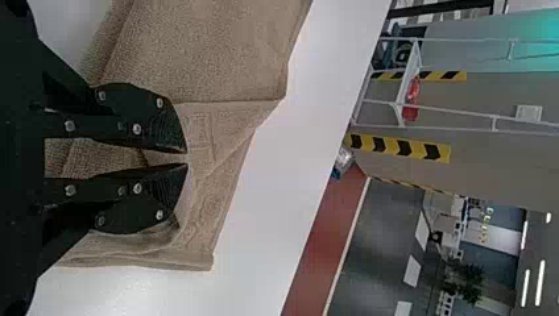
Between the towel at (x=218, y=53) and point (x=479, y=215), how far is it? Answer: Approx. 13.06 metres.
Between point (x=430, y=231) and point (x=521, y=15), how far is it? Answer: Approx. 6.87 metres.
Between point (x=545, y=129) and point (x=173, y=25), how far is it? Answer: Approx. 2.20 metres.
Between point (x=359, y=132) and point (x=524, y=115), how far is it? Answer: Approx. 1.04 metres.
